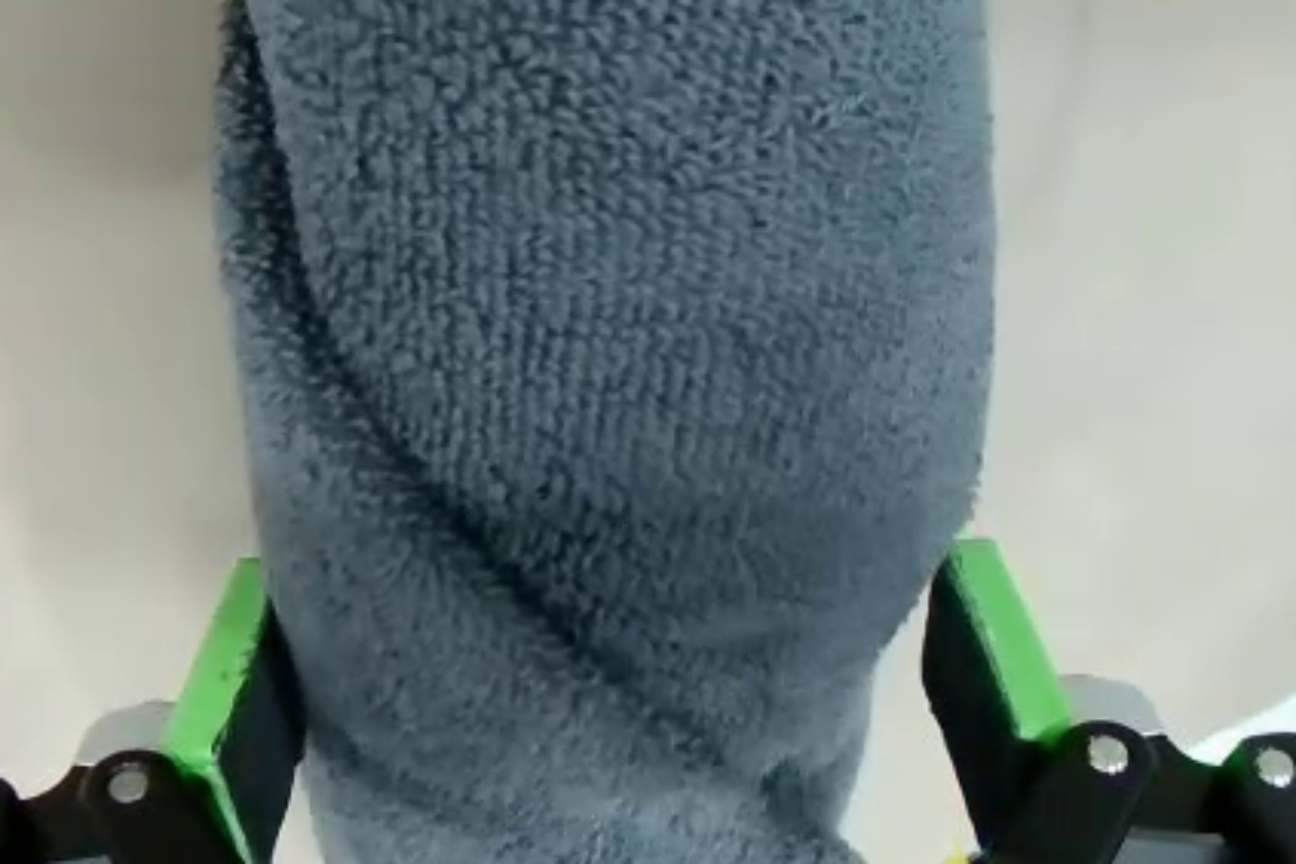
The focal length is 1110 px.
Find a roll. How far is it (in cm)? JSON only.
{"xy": [605, 347], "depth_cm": 9.3}
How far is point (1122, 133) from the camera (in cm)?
20.0
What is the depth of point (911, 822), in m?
0.267
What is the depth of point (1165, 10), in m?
0.193
